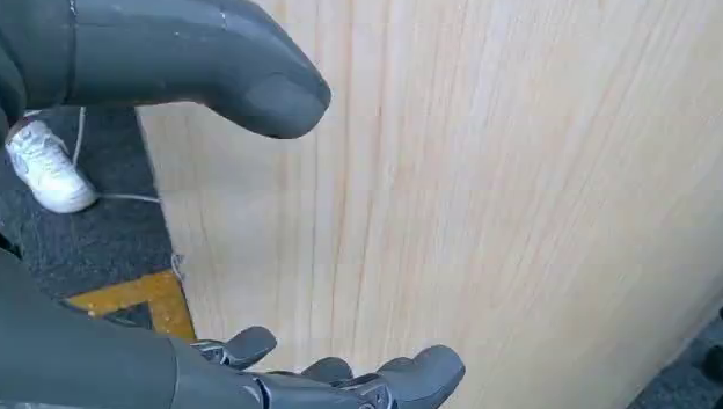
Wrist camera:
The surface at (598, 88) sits 24.9 centimetres from the camera.
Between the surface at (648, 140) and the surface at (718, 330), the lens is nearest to the surface at (648, 140).
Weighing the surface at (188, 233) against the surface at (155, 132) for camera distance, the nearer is the surface at (155, 132).
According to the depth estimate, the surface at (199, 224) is 18.9 centimetres from the camera.
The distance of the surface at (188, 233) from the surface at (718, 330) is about 97.9 centimetres.
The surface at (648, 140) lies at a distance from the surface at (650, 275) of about 18.7 centimetres.
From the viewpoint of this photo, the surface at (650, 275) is 43.7 centimetres away.
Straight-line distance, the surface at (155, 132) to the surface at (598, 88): 20.3 centimetres.
